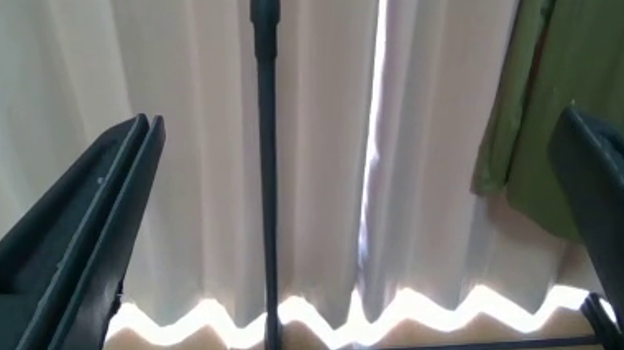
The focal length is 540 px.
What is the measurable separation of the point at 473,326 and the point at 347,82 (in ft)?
2.20

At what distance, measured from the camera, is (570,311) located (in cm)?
123.3

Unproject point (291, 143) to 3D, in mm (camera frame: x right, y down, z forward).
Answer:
(-36, -55, 937)

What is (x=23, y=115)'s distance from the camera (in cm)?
86.1

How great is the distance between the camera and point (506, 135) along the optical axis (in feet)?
2.83

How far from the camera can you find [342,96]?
2.837 ft

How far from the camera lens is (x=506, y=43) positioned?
0.81 meters

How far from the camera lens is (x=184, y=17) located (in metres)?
0.79

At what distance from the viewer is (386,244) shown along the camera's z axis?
1.07 metres

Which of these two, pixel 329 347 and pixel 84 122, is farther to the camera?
pixel 329 347

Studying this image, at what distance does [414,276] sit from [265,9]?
77.6 centimetres

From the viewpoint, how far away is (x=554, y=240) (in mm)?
1081

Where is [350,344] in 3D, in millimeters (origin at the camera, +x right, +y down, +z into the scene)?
(82, 362, 1175)

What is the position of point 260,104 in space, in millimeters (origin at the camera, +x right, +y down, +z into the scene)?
(-64, -88, 664)

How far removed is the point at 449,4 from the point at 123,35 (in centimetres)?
47.7

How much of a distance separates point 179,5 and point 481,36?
0.46 meters

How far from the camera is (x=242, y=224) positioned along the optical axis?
1.02m

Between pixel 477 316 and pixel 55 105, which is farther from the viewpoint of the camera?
pixel 477 316

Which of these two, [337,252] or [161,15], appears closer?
[161,15]

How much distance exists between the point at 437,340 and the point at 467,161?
0.44 meters

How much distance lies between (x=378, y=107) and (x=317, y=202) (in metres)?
0.24
